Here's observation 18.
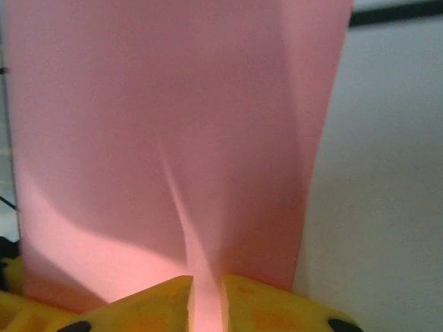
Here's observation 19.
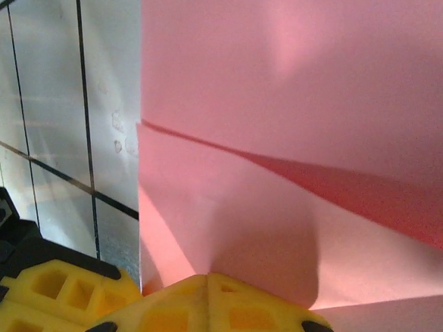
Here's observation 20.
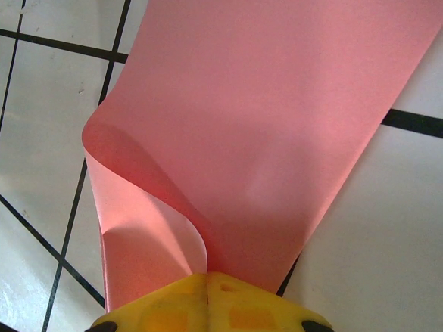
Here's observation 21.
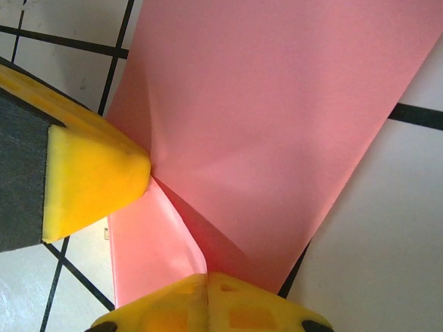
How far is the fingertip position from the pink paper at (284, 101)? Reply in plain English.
Distance from the fingertips to the pink paper at (284, 101): 2.4 in.
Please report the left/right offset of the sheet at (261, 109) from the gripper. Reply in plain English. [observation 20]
The lateral shift required before the jaws line up with the sheet at (261, 109) is 0.6 in right.
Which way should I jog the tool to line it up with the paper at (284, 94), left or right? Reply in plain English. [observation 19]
To reach the paper at (284, 94), the hand has to go right.
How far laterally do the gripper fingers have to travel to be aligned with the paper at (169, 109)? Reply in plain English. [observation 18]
The arm's lateral step to align the jaws with the paper at (169, 109) is 0.5 in left.
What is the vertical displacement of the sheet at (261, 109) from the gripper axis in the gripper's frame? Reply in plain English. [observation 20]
Viewed through the wrist-mounted camera, the sheet at (261, 109) is displaced vertically from the gripper's boresight by 2.0 in up.
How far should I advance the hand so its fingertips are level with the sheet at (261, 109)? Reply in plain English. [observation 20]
Ignoring sideways offset, the sheet at (261, 109) is ahead of the fingertips along the gripper's axis by 0.8 in.
